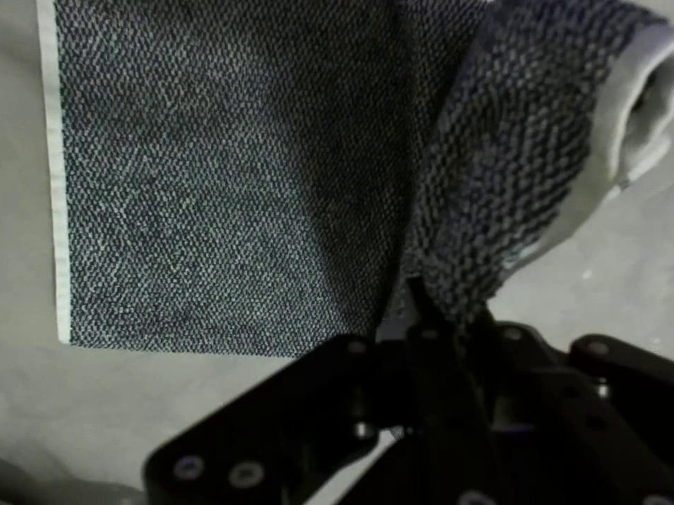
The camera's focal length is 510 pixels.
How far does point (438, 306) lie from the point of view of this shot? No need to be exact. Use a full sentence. Seen from the camera, point (438, 306) lies at a depth of 15 centimeters.
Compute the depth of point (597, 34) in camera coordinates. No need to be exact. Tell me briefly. By my estimate, point (597, 34) is 12 centimeters from the camera.
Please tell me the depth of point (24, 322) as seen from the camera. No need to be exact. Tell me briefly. Point (24, 322) has a depth from the camera of 33 centimeters.
